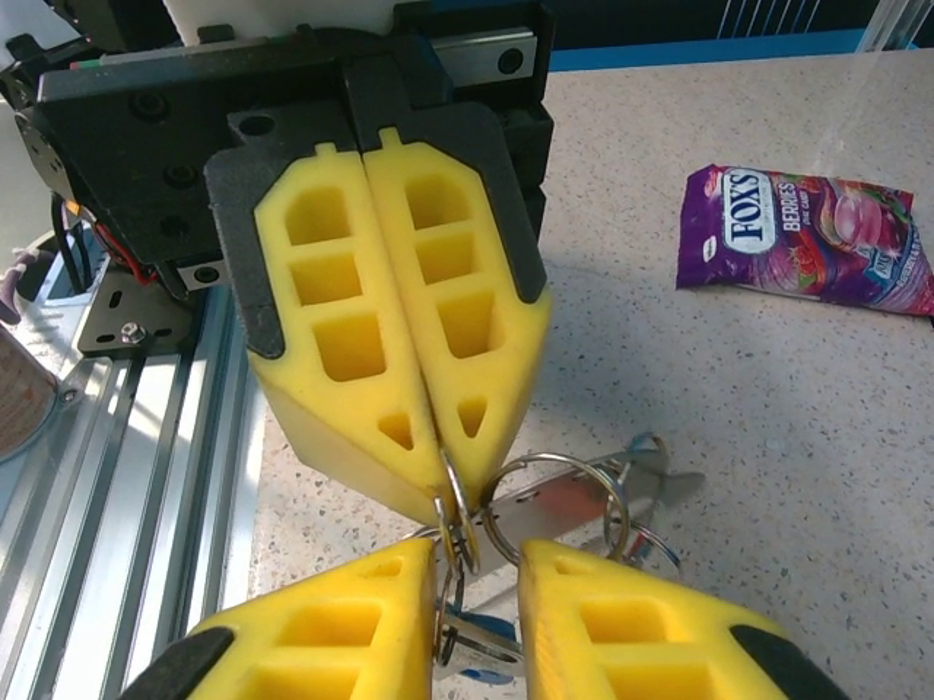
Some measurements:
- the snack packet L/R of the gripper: right
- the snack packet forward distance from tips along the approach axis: 30.8 cm
